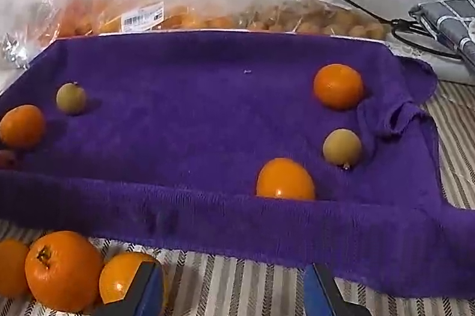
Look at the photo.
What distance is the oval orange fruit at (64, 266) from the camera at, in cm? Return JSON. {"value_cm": 15.9}
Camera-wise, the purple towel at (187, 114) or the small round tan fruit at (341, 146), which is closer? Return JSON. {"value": "small round tan fruit"}
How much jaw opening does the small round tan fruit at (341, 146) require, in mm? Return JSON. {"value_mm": 25}
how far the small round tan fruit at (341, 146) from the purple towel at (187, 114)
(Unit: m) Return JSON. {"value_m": 0.124}
